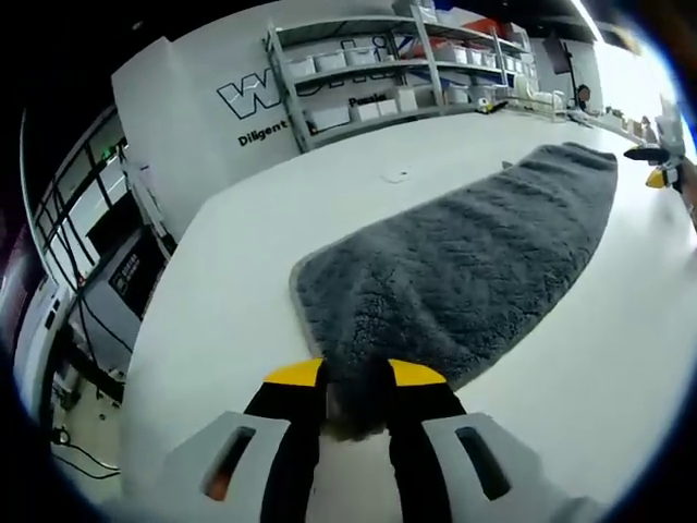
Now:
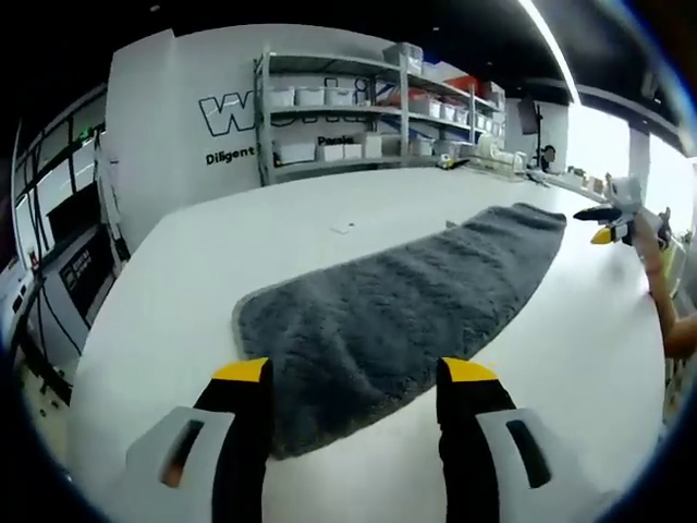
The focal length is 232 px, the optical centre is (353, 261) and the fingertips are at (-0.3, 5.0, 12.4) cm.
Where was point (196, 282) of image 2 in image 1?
[247, 257]
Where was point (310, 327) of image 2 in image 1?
[380, 281]
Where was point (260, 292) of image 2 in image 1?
[318, 253]
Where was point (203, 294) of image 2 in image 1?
[255, 267]
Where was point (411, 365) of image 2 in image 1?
[496, 318]
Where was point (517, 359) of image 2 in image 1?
[598, 307]
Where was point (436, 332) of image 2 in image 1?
[516, 279]
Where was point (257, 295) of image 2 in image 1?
[314, 257]
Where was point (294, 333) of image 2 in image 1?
[362, 290]
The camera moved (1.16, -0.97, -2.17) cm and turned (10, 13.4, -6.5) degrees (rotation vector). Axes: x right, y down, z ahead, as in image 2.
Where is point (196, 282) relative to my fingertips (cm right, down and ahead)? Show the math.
Match in image 1: (247, 257)
Lens distortion: too large to triangulate
Depth by eye: about 26.5 cm
Right of the camera: about -21.6 cm
Down from the camera: about 3.0 cm
Offset = (right, down, depth) - fingertips = (-21.6, 3.0, 26.5) - (-0.3, 5.0, 12.4) = (-21.3, -2.0, 14.1) cm
Between the fingers? no
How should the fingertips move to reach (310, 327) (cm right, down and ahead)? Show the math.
Match in image 1: (380, 281)
Lens distortion: small
Corrected for the turn = (380, 281) rotated by (-10, -13.4, 6.5) degrees = (321, 323)
Parallax in x = 321 - 310 = 11 px
Pixels from centre = 321 - 353 = -32 px
Depth = (focal length * move right - pixels from centre * move ahead) / parallax = (232 * 1.16 - (-32) * (-2.17)) / 11 = (269.12 - 69.44) / 11 = 199.68 / 11 = 18.2 cm
Right of the camera: about -3.5 cm
Down from the camera: about 5.4 cm
Offset = (right, down, depth) - fingertips = (-3.5, 5.4, 18.2) - (-0.3, 5.0, 12.4) = (-3.2, 0.4, 5.8) cm
Between the fingers? no
